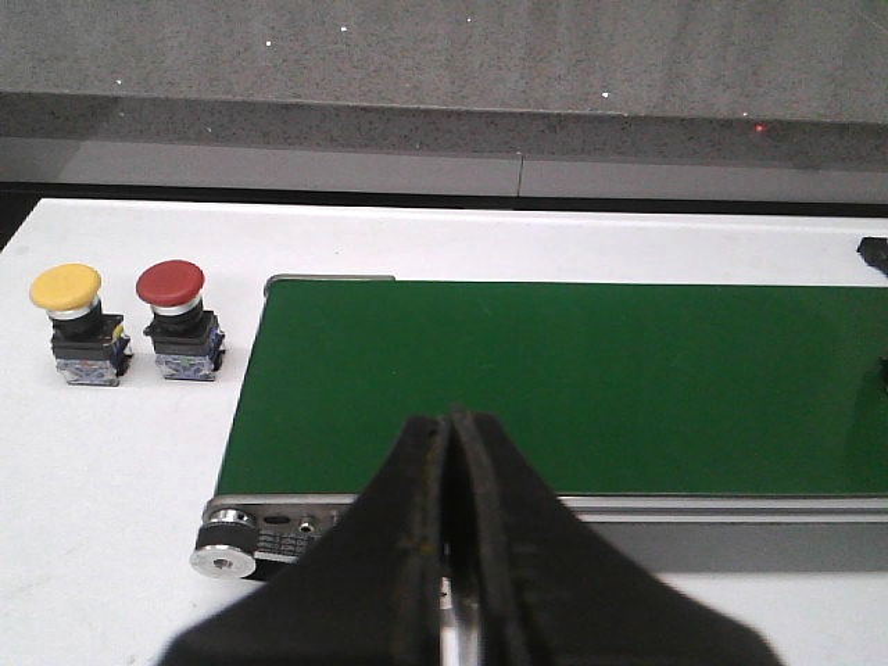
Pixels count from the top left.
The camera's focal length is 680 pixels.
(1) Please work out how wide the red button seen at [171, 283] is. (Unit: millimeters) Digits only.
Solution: 37
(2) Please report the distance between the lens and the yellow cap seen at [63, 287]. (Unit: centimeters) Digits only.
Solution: 39.7
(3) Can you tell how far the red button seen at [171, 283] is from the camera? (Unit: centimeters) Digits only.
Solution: 40.3
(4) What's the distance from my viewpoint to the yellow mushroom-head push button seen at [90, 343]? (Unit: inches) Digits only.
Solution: 16.3
